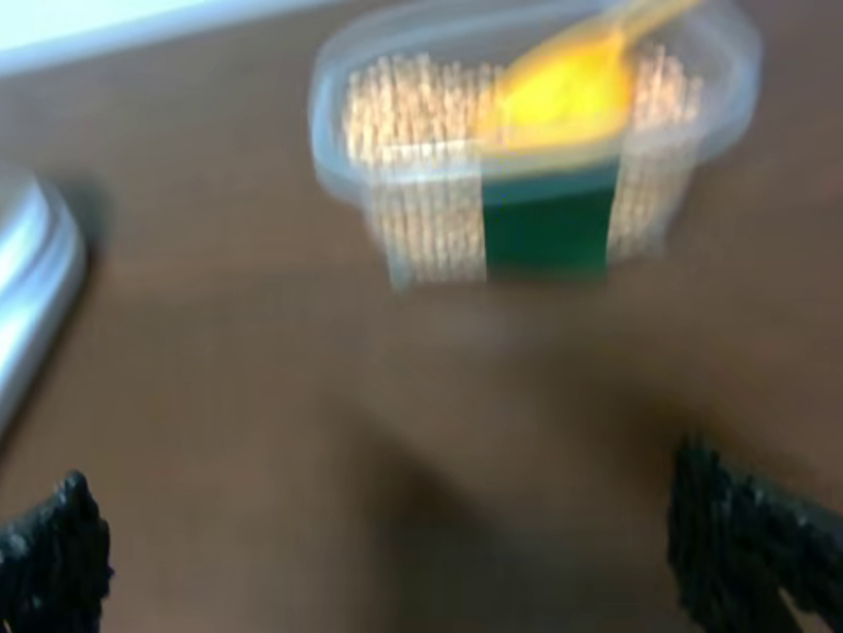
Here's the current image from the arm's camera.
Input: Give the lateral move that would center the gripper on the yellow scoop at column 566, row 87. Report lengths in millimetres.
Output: right by 81
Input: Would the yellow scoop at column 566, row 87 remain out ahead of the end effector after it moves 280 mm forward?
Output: nope
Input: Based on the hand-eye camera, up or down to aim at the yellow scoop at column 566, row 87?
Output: up
